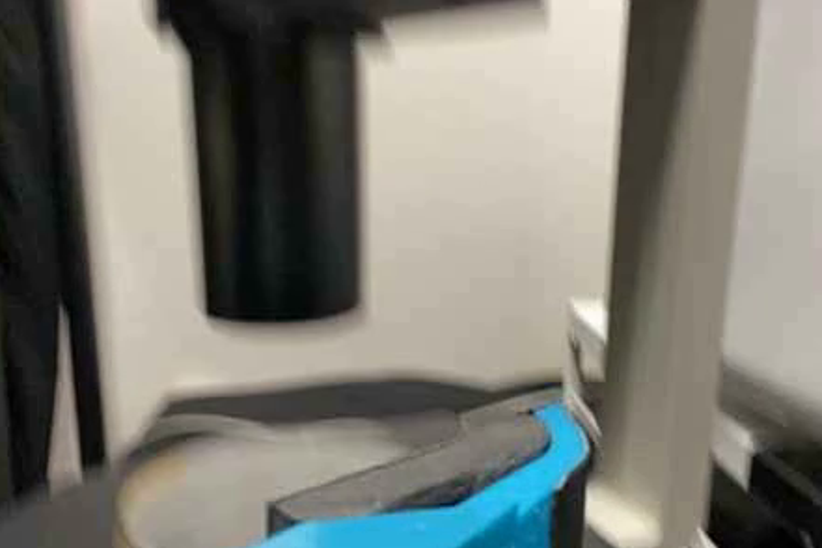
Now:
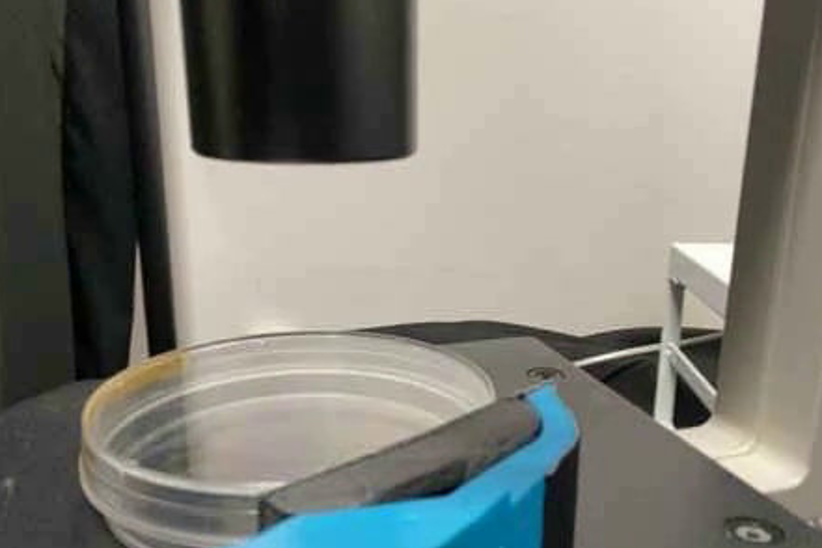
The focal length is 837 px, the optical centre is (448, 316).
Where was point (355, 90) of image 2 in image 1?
[321, 266]
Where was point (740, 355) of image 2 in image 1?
[610, 430]
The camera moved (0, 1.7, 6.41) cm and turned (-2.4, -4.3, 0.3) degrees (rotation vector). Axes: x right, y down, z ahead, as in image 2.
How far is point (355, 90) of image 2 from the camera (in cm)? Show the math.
Match in image 1: (321, 266)
Lens distortion: small
Corrected for the turn = (321, 266) rotated by (2.4, 4.3, -0.3) degrees = (384, 232)
Disparity in y = 232 - 90 = 142 px
Pixels from centre = 232 - 316 = -84 px
Depth = (focal length × move down - pixels from centre × move ahead) / disparity = (837 × 1.7 - (-84) × 6.41) / 142 = (1422.9 - (-538.44)) / 142 = 1961.34 / 142 = 13.8 cm
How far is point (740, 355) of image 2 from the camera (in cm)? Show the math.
Match in image 1: (610, 430)
Lens distortion: small
Corrected for the turn = (610, 430) rotated by (2.4, 4.3, -0.3) degrees = (676, 395)
Disparity in x = 676 - 740 = -64 px
Pixels from centre = 676 - 448 = 228 px
Depth = (focal length × move right - pixels from centre × move ahead) / disparity = (837 × 0 - 228 × 6.41) / (-64) = (0 - 1461.48) / (-64) = -1461.48 / (-64) = 22.8 cm
